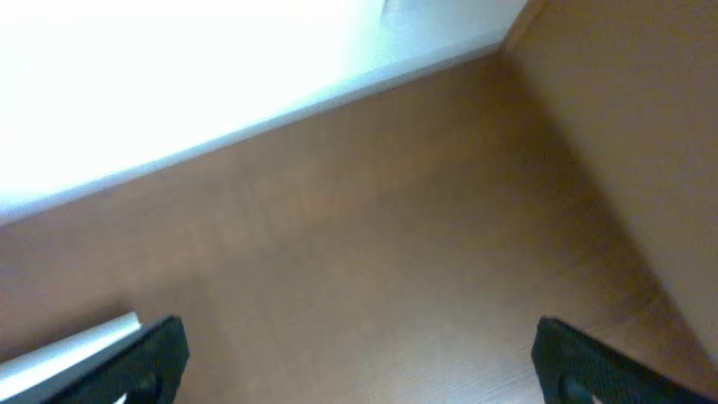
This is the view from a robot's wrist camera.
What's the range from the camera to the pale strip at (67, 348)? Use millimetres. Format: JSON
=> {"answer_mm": 339}
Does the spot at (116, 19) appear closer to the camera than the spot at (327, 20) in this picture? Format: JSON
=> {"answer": true}
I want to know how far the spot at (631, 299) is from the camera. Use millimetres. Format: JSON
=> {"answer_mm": 450}
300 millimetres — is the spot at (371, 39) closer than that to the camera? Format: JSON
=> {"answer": false}
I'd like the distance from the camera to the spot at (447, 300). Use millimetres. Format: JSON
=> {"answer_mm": 425}
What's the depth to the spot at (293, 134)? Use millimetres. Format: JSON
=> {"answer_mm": 468}
